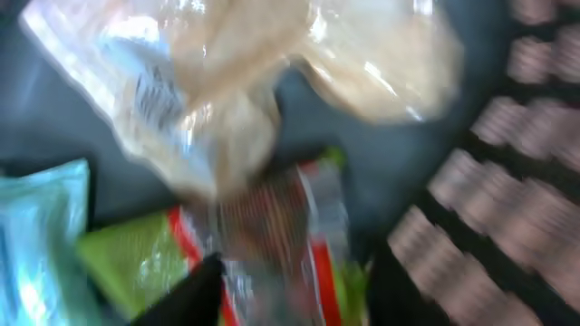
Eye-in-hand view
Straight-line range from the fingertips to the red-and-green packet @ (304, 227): 57 mm.
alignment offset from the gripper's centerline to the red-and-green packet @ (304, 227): 8 mm to the right / 24 mm down.
